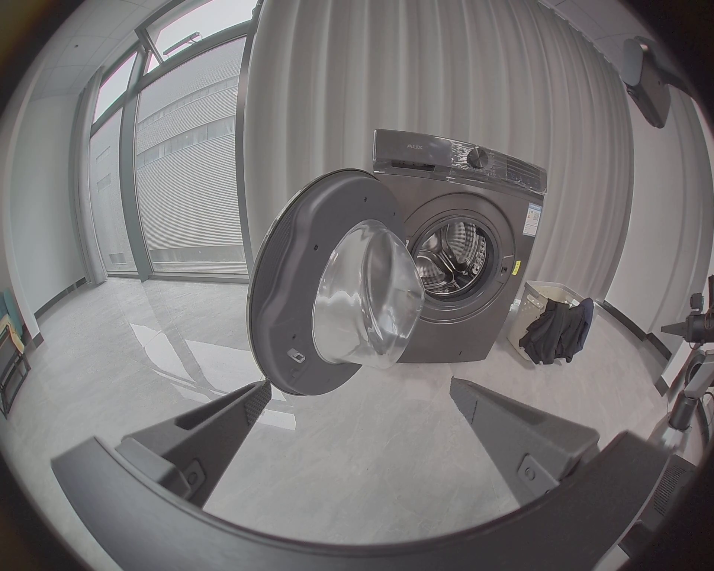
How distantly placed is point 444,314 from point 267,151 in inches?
46.16

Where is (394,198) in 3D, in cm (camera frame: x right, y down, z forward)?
(8.0, -18.4, 38.6)

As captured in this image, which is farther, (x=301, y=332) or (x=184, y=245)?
(x=184, y=245)

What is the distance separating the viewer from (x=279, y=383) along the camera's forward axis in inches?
10.22

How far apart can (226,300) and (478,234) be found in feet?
4.844

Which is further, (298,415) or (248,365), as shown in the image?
(248,365)

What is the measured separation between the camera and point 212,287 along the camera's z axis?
52.89 inches

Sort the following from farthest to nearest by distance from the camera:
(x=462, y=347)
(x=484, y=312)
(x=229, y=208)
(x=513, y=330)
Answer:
(x=229, y=208) → (x=513, y=330) → (x=462, y=347) → (x=484, y=312)

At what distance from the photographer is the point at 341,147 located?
2.876 ft

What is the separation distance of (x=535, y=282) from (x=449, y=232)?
597 mm

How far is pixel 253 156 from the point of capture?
850 millimetres

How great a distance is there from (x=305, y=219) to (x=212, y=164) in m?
1.436

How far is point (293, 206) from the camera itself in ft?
0.705

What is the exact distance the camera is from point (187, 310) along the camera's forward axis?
40.96 inches

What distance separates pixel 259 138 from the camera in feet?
2.695

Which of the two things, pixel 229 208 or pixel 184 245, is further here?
pixel 184 245

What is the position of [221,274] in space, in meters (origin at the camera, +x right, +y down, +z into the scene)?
(-1.144, -0.095, 1.435)

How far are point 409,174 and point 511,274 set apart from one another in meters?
0.498

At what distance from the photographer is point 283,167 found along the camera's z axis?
888 millimetres

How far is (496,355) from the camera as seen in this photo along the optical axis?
0.813 meters

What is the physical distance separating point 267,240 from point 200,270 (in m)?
1.768

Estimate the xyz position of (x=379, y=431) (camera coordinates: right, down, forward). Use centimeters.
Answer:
(7.3, 46.9, 52.6)

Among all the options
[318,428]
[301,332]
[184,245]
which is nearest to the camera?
[301,332]
